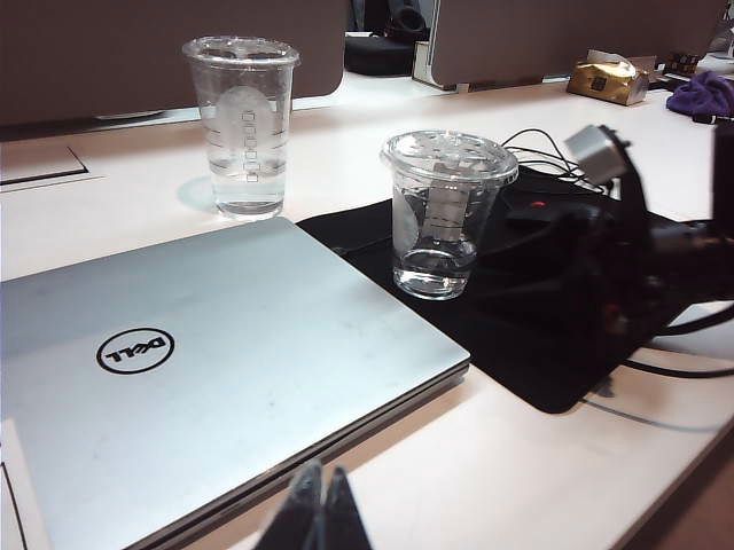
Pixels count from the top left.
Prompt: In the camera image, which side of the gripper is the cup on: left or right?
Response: right

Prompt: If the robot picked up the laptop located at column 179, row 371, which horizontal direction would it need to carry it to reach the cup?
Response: right

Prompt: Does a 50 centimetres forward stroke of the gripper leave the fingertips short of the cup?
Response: no

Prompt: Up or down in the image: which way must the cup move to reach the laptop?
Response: down

